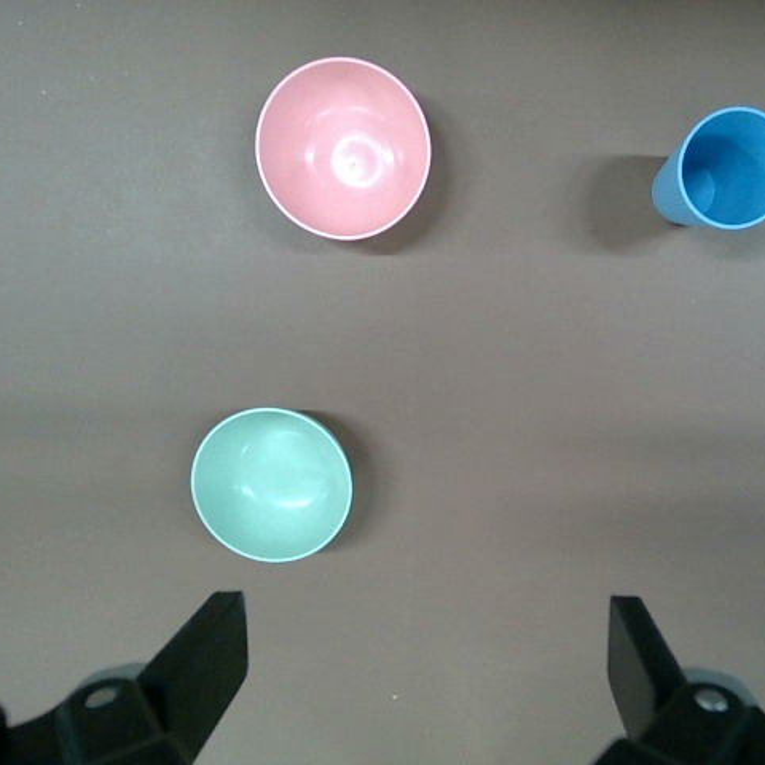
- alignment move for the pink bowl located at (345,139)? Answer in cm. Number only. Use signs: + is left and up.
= (+9, +22)
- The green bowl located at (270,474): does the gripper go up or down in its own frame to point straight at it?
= down
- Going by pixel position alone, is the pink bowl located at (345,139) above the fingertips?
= yes
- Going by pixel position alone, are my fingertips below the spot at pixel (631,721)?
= no
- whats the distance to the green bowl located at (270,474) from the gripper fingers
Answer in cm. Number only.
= 44
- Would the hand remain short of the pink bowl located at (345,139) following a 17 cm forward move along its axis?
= yes
